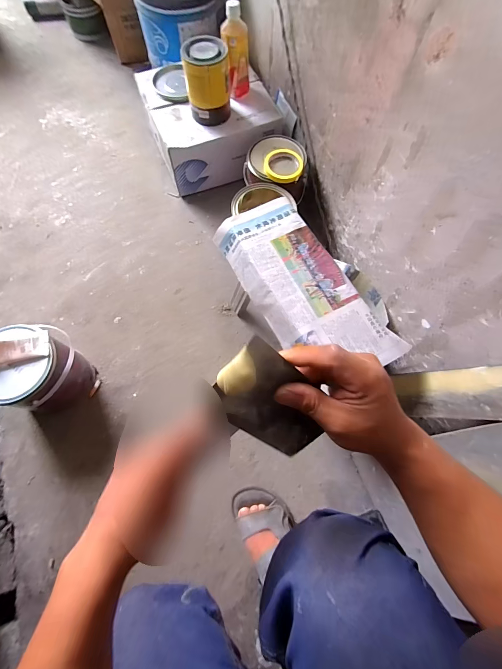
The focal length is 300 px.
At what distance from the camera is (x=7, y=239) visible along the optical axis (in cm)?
88.7

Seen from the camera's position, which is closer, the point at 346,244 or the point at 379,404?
the point at 379,404

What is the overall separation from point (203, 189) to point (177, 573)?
989 millimetres

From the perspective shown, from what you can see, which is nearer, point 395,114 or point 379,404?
point 379,404

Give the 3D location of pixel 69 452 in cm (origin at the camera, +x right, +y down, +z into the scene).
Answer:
(-41.7, 27.2, 69.2)

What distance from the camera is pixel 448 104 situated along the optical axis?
43.3 centimetres

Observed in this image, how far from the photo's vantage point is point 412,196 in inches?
21.74

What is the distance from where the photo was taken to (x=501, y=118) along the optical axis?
380 mm

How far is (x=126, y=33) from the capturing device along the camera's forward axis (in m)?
1.096

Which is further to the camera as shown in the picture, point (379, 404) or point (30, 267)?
point (30, 267)

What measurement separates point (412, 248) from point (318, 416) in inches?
19.72

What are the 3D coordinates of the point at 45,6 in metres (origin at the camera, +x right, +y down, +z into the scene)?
(-0.849, -1.355, 1.246)

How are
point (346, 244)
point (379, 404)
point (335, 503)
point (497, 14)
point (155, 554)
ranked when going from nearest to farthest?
1. point (379, 404)
2. point (497, 14)
3. point (155, 554)
4. point (335, 503)
5. point (346, 244)

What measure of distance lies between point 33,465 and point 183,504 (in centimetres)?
35.2

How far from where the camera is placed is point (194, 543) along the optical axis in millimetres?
640

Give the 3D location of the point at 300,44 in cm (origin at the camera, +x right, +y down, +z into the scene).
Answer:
(11.6, -68.2, 70.8)

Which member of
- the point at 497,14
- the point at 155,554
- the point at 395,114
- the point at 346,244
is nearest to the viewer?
the point at 497,14

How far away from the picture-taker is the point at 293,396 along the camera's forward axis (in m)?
0.236

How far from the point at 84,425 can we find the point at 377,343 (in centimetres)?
66.9

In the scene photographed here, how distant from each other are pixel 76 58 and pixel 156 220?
0.897 m

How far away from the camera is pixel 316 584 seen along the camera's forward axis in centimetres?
25.7

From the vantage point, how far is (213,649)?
395mm

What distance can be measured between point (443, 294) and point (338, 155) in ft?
1.350
